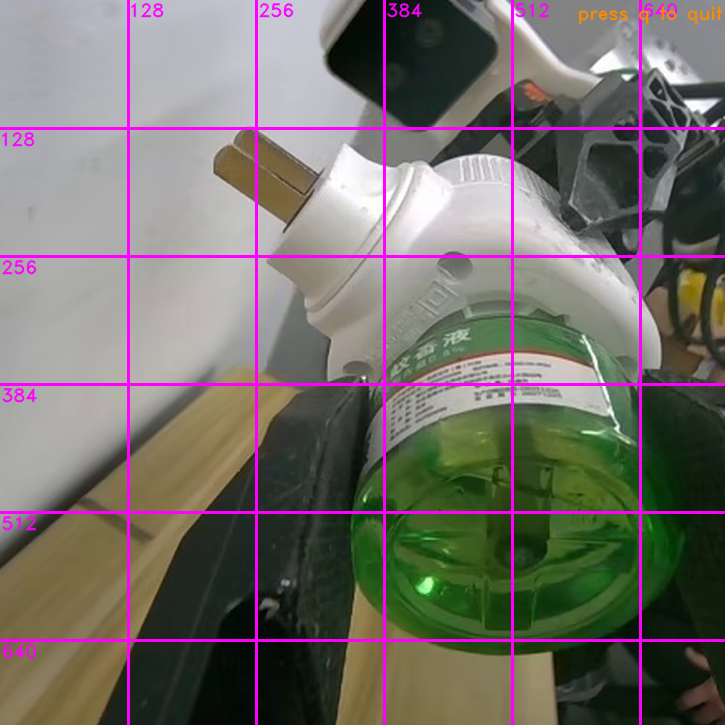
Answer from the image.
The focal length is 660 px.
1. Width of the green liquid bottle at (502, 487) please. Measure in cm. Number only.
3.6
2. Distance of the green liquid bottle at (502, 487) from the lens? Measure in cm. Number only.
7.9
